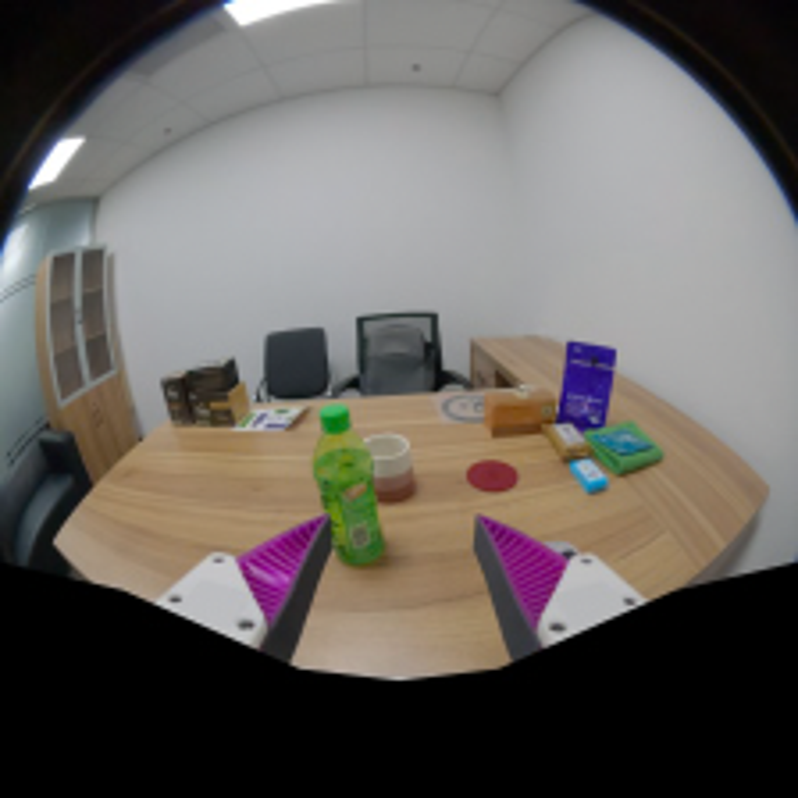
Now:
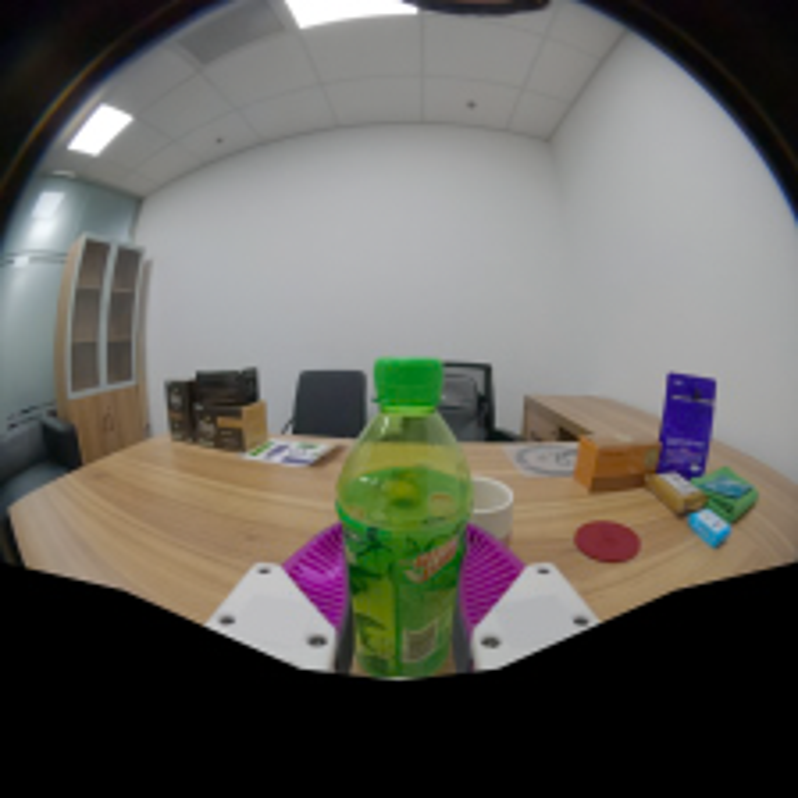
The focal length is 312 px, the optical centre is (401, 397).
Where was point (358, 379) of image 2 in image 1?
[319, 335]
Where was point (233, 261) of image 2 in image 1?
[192, 240]
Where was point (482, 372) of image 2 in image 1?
[429, 320]
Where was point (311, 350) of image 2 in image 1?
[274, 312]
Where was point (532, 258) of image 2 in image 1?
[477, 208]
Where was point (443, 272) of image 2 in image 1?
[390, 227]
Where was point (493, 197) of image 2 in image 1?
[438, 152]
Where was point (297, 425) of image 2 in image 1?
[270, 384]
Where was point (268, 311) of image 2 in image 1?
[230, 282]
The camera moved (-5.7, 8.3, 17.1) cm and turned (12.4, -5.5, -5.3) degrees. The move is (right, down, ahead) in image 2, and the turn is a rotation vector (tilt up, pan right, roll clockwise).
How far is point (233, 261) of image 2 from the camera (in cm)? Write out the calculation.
In image 1: (192, 240)
Lens distortion: too large to triangulate
Depth ≈ 172.2 cm
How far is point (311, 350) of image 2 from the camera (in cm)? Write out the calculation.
In image 1: (274, 312)
Lens distortion: too large to triangulate
Depth ≈ 175.9 cm
